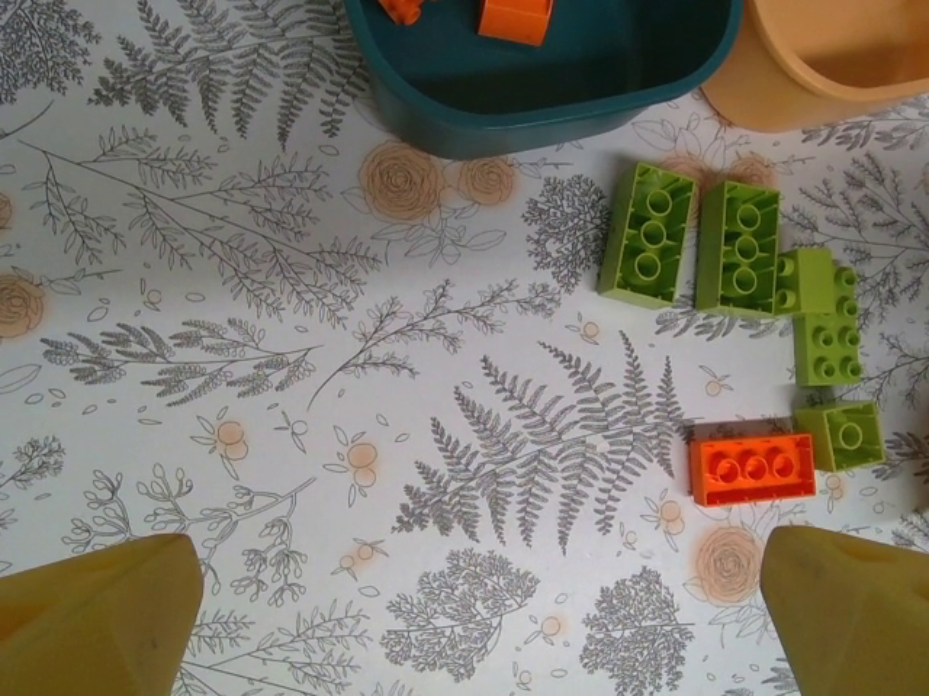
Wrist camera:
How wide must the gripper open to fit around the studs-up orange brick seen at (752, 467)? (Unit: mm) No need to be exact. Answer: Just about 32 mm.
